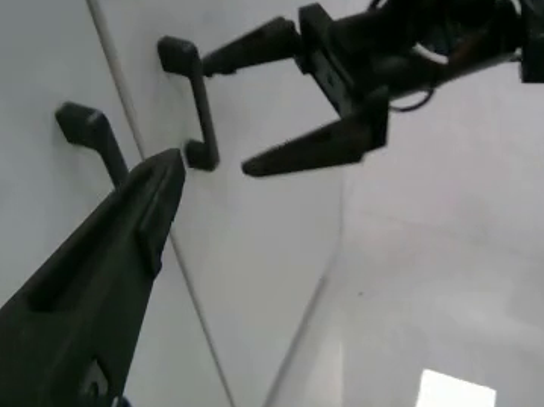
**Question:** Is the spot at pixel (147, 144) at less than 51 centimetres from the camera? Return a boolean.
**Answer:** True

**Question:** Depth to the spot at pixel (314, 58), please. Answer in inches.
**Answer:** It's roughly 14.4 inches from the lens.

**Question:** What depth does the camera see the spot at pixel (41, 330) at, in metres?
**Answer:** 0.081 metres, roughly.

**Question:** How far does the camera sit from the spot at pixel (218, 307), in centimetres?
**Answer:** The camera is 54.0 centimetres from the spot at pixel (218, 307).

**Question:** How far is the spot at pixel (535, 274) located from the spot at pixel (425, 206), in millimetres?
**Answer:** Just about 274 millimetres.

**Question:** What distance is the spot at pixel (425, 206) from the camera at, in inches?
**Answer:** Roughly 43.0 inches from the viewpoint.

